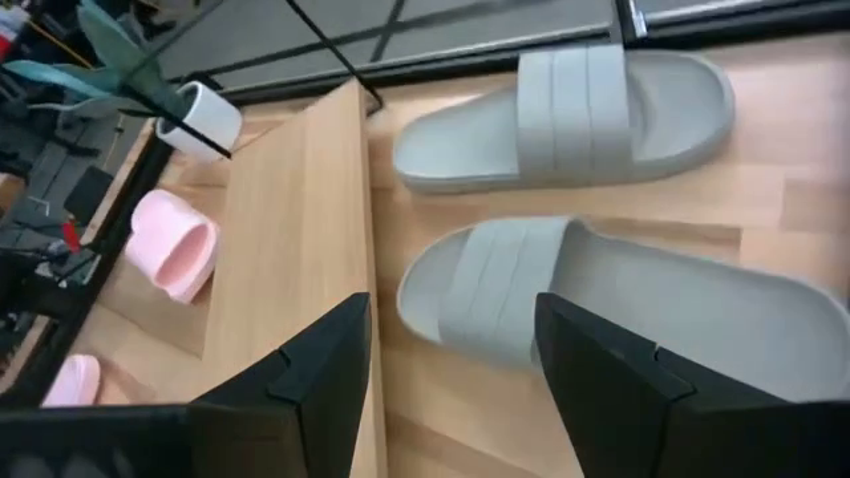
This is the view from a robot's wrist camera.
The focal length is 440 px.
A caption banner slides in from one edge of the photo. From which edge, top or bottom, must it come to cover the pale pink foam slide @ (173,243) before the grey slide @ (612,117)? Bottom.
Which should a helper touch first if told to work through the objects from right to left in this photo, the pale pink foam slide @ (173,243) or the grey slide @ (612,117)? The grey slide.
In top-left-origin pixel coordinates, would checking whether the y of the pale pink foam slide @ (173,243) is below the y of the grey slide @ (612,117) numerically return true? No.
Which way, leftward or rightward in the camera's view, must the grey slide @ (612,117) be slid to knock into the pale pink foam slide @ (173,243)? Leftward.
